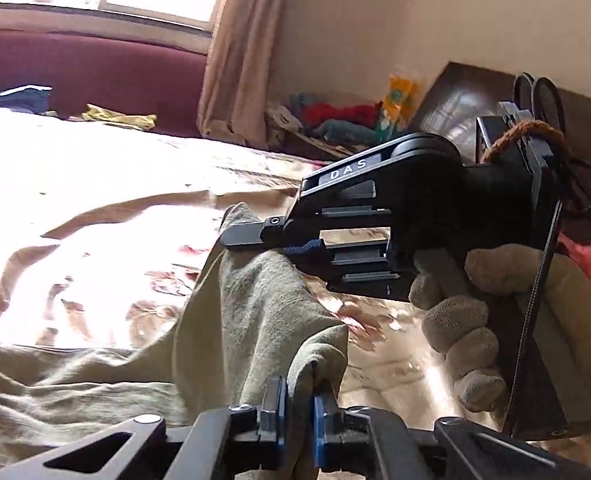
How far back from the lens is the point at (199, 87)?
Somewhere near 211.5 cm.
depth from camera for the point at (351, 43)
Close to 228.9 cm.
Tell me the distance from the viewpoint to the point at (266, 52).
It's 212.2 cm away.
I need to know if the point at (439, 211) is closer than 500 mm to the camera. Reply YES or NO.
YES.
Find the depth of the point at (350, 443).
Somewhere near 9.0 cm.
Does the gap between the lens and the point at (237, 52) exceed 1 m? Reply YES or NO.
YES.
